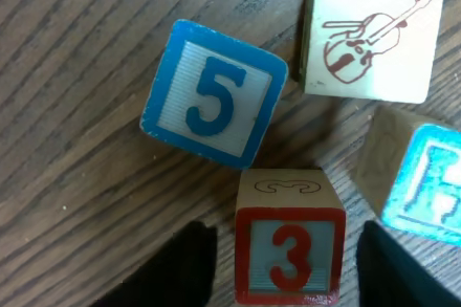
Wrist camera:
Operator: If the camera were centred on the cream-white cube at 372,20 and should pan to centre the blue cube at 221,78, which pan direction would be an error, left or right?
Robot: right
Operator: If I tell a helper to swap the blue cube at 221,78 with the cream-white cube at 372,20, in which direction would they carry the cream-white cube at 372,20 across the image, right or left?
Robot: left
